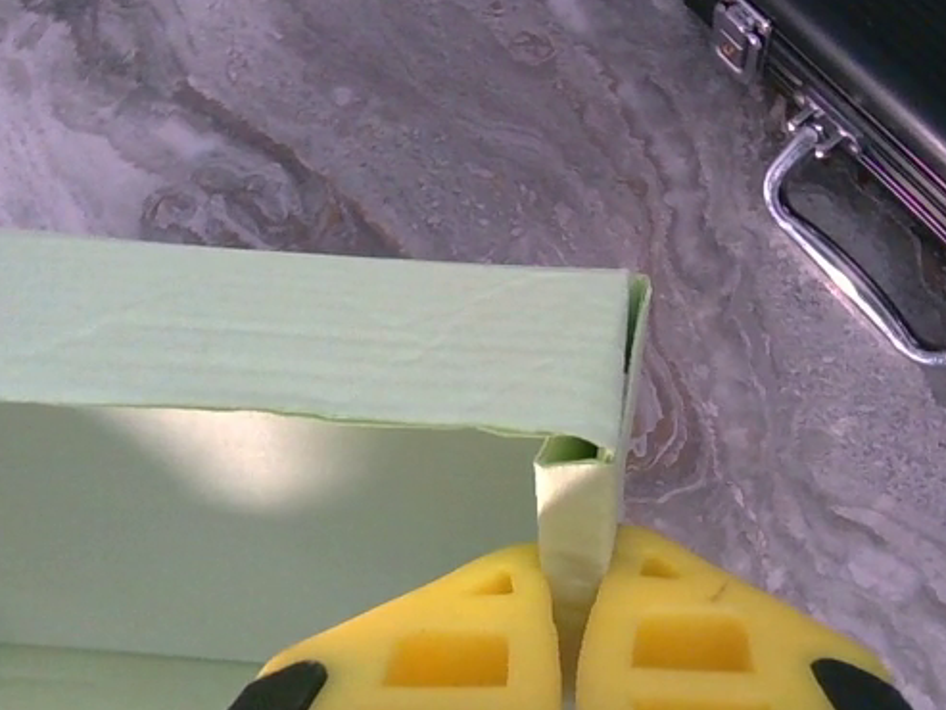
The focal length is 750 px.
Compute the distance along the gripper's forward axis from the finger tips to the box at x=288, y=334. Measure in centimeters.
0.6cm
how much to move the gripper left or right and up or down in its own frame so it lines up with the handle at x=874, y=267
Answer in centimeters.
right by 12.4cm and down by 4.4cm
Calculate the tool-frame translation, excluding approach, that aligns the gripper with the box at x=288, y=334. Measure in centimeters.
left by 3.2cm and up by 3.1cm
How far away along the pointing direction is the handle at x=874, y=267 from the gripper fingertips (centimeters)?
20.3cm
